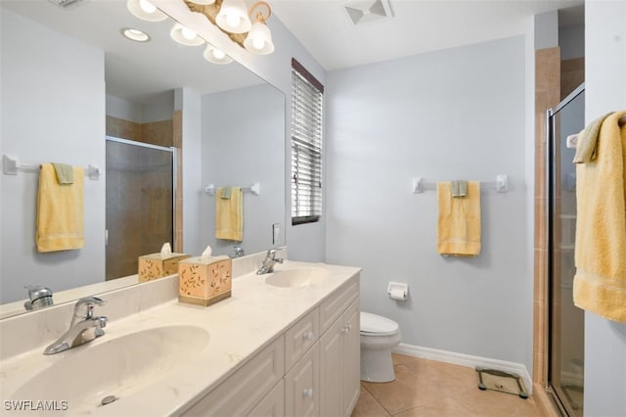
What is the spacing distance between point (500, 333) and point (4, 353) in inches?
104

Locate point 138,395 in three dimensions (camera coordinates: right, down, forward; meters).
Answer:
(-0.35, 0.38, 0.60)

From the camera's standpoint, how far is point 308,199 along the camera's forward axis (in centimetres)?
248

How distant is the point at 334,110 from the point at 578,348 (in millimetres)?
2322

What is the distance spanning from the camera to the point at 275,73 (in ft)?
6.34

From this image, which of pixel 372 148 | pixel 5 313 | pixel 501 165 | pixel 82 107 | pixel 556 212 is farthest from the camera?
pixel 372 148

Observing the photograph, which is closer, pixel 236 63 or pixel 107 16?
pixel 107 16

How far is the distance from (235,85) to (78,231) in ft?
3.46

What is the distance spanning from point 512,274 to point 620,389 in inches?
54.6

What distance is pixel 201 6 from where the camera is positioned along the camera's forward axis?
1319mm

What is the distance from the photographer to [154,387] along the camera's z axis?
626 mm

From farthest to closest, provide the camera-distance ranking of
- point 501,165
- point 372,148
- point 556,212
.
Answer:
1. point 372,148
2. point 501,165
3. point 556,212

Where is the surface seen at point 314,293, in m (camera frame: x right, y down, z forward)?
(0.01, 0.37, 1.31)

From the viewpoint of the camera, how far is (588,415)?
3.58 ft

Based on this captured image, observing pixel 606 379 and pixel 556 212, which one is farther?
pixel 556 212

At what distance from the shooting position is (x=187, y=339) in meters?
0.92

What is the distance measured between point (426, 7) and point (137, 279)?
7.05ft

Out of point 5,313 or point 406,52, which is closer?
point 5,313

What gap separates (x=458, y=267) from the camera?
229cm

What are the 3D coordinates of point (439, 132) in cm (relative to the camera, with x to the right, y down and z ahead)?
(100, -60, 234)

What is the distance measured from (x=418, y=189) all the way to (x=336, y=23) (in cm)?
134

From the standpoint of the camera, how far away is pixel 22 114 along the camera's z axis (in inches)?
30.6

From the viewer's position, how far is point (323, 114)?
2.70 m
